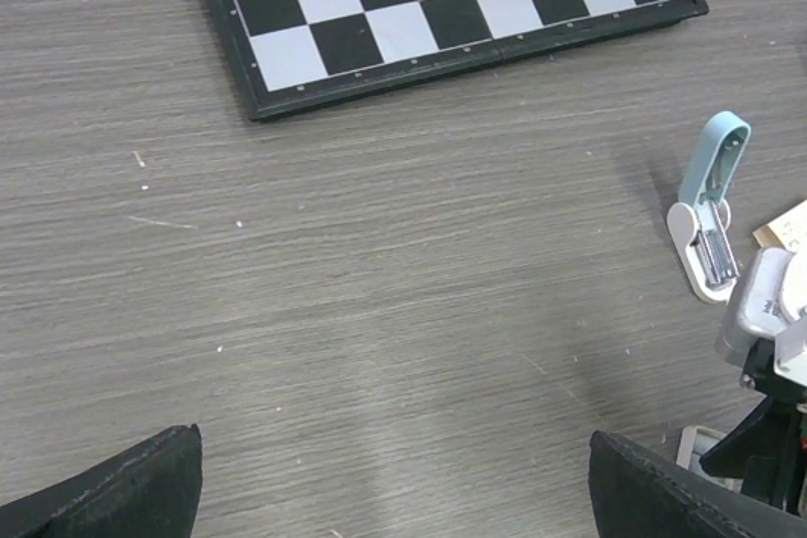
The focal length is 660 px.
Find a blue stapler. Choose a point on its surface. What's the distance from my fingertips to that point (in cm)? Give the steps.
Where the fingertips would meet: at (393, 443), depth ≈ 14.9 cm
Blue stapler: at (698, 218), depth ≈ 39.7 cm
Ahead = object depth − fingertip depth = 39.7 − 14.9 = 24.8 cm
Right of the fingertips ≈ 18.0 cm
Down from the fingertips ≈ -10.6 cm
Straight-line distance = √(ahead² + right² + down²) = √(24.8² + 18.0² + (-10.6)²) = 32.4 cm
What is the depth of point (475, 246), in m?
0.393
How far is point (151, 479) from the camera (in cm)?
12.1
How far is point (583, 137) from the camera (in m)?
0.421
